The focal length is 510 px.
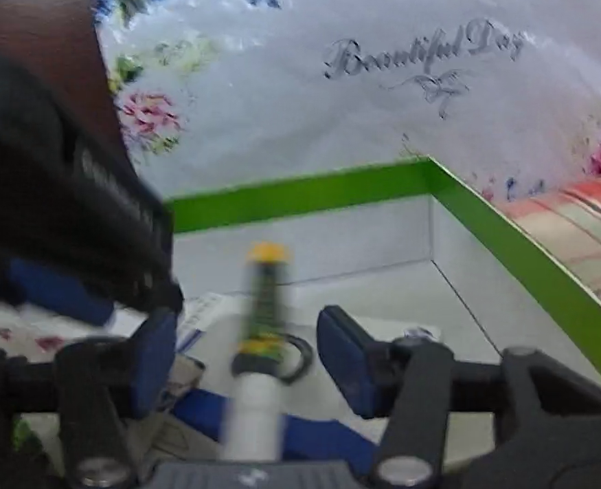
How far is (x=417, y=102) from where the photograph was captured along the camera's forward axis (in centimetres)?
37.6

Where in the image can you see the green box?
[309,191]

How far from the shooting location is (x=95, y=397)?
74 millimetres

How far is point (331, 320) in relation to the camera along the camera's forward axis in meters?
0.129

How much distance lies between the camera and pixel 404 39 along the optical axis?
0.359 meters

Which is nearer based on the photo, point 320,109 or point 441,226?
point 441,226

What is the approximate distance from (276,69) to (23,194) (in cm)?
29.3

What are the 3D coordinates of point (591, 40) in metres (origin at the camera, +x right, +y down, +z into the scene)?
(0.265, -0.173, 0.376)

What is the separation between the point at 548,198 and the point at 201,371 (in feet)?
1.075

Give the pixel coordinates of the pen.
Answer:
(264, 311)

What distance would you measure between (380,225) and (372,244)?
0.042 feet

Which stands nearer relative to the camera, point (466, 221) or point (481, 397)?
point (481, 397)

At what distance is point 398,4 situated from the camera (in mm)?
349

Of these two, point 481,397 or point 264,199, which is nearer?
point 481,397

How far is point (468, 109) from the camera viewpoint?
383mm

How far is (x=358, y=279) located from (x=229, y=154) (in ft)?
0.452

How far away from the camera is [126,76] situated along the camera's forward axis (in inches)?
13.35

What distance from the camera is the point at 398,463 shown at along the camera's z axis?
0.203ft

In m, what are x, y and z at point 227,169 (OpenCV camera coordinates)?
(-0.054, -0.056, 0.375)
